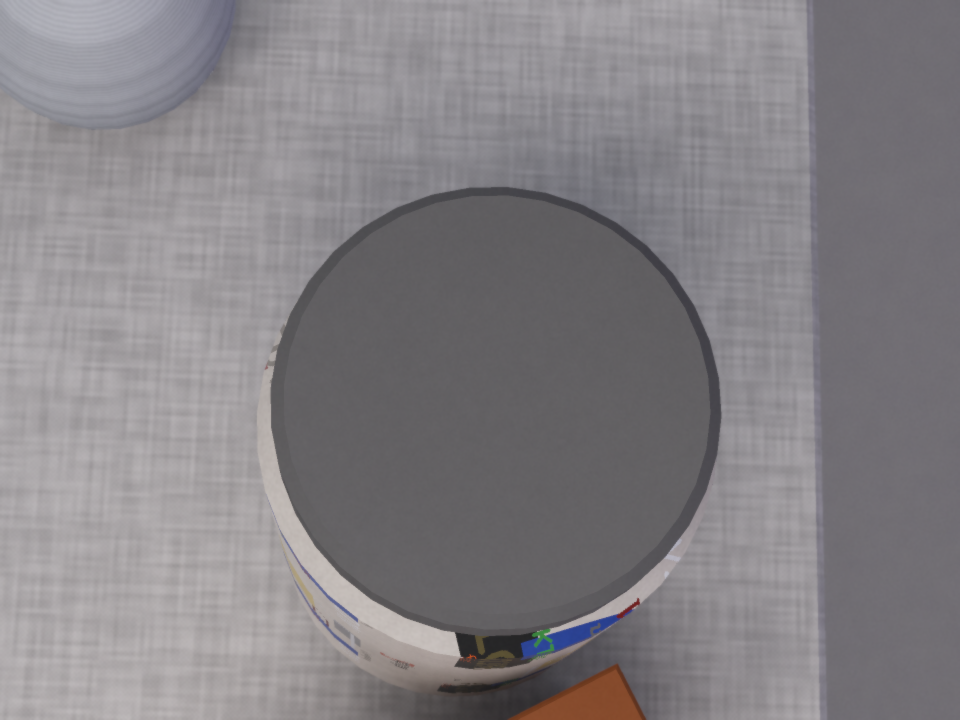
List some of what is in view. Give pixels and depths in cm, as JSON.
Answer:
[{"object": "jar", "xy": [485, 436], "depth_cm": 27.7}]

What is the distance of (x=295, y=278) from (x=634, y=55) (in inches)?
3.64

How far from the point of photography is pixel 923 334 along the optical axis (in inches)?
54.81

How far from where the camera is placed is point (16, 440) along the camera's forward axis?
1.326 ft

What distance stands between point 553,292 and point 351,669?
142 mm

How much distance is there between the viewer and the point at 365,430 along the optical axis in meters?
0.276

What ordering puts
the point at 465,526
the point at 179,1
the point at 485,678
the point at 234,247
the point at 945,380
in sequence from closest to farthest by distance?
the point at 465,526 < the point at 485,678 < the point at 179,1 < the point at 234,247 < the point at 945,380

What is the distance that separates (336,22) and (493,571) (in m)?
0.193

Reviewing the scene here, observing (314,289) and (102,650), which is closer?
(314,289)

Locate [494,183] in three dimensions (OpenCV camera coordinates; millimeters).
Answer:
(3, -39, 424)

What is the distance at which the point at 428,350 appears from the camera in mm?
280

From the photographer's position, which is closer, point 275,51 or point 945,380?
point 275,51

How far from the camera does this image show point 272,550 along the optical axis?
1.320 feet

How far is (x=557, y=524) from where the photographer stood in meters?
0.275

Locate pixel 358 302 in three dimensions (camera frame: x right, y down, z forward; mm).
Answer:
(-18, -8, 281)

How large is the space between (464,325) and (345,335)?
0.057 ft

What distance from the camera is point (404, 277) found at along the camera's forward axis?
28.2 cm

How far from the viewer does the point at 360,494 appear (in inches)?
10.79
